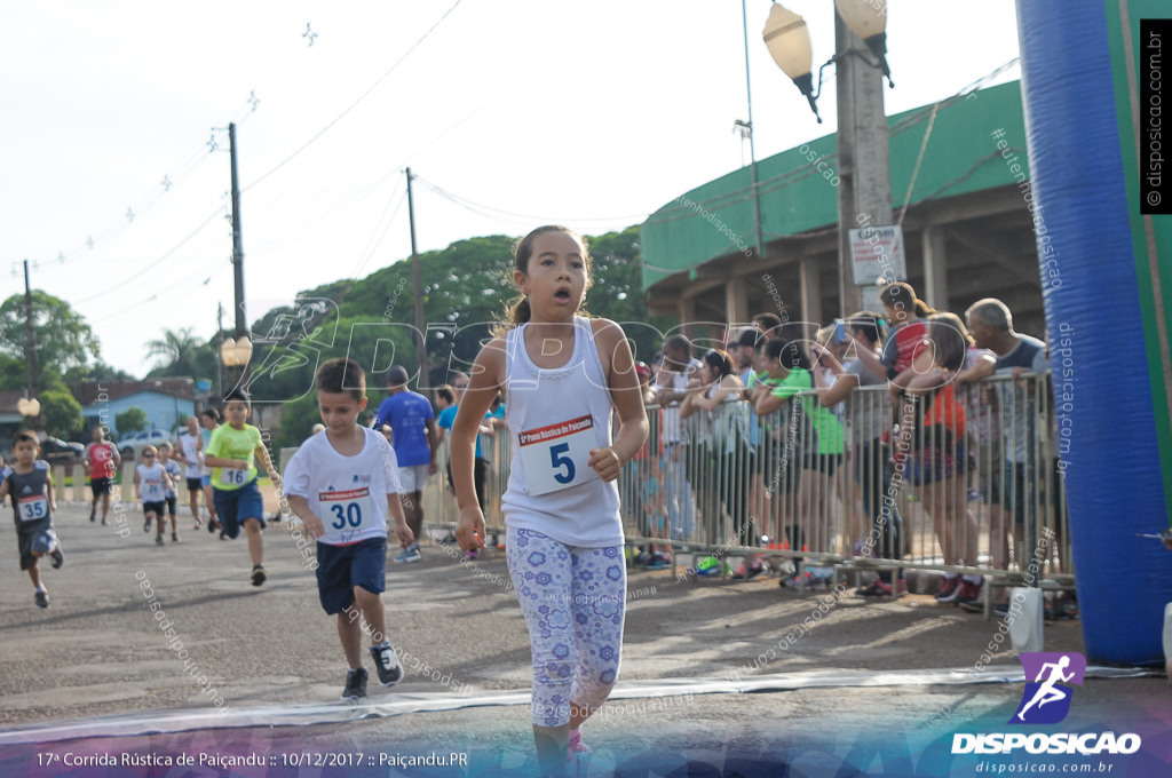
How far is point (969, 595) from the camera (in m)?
7.672
